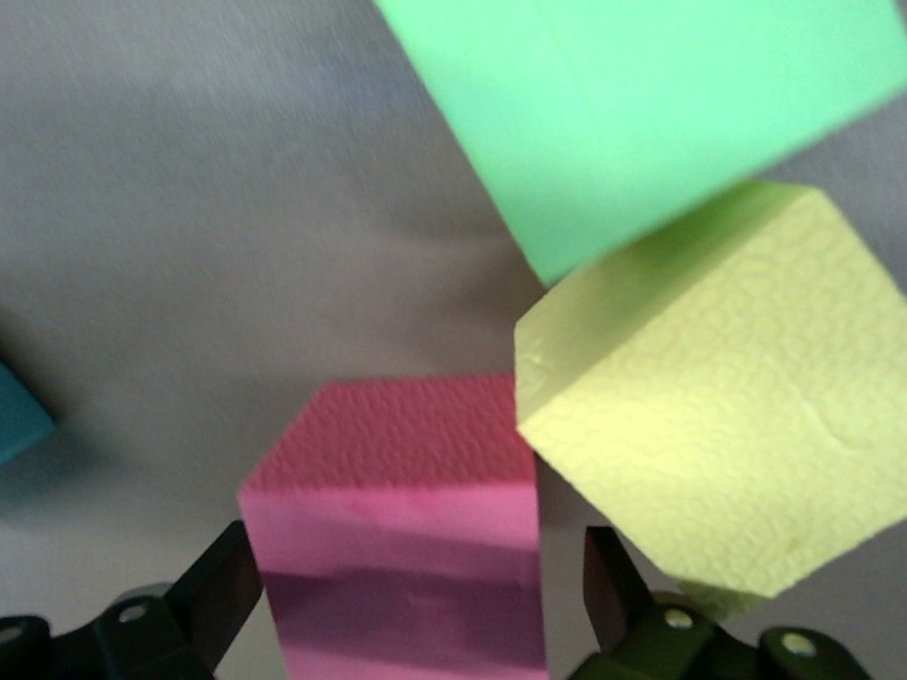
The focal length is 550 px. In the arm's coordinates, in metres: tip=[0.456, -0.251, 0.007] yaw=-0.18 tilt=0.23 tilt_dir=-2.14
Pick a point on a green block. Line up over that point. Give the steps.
Green block: pixel (600, 116)
Going straight down, the gripper lands at: (430, 524)
Error right in the picture ≈ 0.037 m
Error up in the picture ≈ 0.116 m
Picture right, in the arm's axes = (cos(yaw), sin(yaw)) = (cos(-0.18), sin(-0.18)) = (0.984, -0.179)
Picture up, in the arm's axes = (-sin(yaw), cos(yaw)) = (0.179, 0.984)
Move = error right × picture right + error up × picture up = 0.037 × (0.984, -0.179) + 0.116 × (0.179, 0.984) = (0.057, 0.108) m
Target = tip + move = (0.456, -0.251) + (0.057, 0.108) = (0.513, -0.143) m
Length of the move = √(0.057² + 0.108²) = 0.122 m
Lined up to begin with (within 0.02 m)? 0.122 ≥ 0.02, so no
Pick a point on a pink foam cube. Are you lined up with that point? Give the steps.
Pink foam cube: pixel (391, 506)
Going straight down, the gripper lands at: (430, 524)
Error right in the picture ≈ 0.002 m
Error up in the picture ≈ 0.047 m
Picture right, in the arm's axes = (cos(yaw), sin(yaw)) = (cos(-0.18), sin(-0.18)) = (0.984, -0.179)
Picture up, in the arm's axes = (-sin(yaw), cos(yaw)) = (0.179, 0.984)
Move = error right × picture right + error up × picture up = 0.002 × (0.984, -0.179) + 0.047 × (0.179, 0.984) = (0.010, 0.046) m
Target = tip + move = (0.456, -0.251) + (0.010, 0.046) = (0.466, -0.205) m
Length of the move = √(0.010² + 0.046²) = 0.047 m
Lined up (within 0.02 m)? 0.047 ≥ 0.02, so no
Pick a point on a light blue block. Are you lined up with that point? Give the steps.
Light blue block: pixel (26, 424)
Going straight down, the gripper lands at: (430, 524)
Error right in the picture ≈ -0.125 m
Error up in the picture ≈ 0.036 m
Picture right, in the arm's axes = (cos(yaw), sin(yaw)) = (cos(-0.18), sin(-0.18)) = (0.984, -0.179)
Picture up, in the arm's axes = (-sin(yaw), cos(yaw)) = (0.179, 0.984)
Move = error right × picture right + error up × picture up = -0.125 × (0.984, -0.179) + 0.036 × (0.179, 0.984) = (-0.117, 0.058) m
Target = tip + move = (0.456, -0.251) + (-0.117, 0.058) = (0.339, -0.193) m
Length of the move = √((-0.117)² + 0.058²) = 0.131 m
Lined up (within 0.02 m)? 0.131 ≥ 0.02, so no
